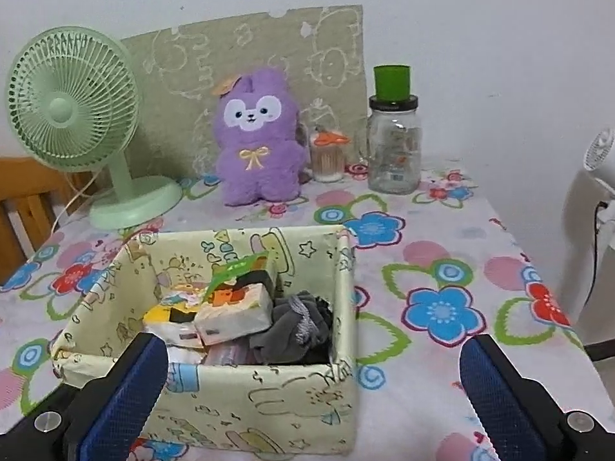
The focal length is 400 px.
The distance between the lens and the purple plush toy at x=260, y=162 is 0.569m.
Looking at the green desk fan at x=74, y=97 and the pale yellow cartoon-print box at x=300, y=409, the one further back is the green desk fan.
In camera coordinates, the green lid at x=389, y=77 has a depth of 0.507m.
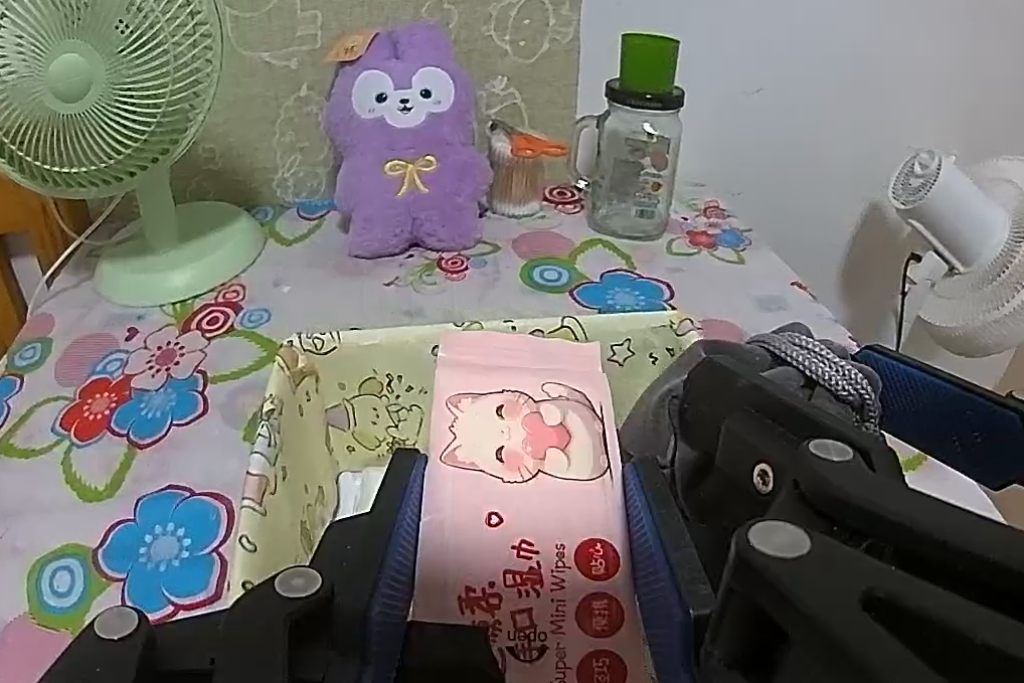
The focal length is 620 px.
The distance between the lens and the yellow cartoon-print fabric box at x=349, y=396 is 0.284m.
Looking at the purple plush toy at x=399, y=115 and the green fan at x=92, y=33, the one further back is the purple plush toy.
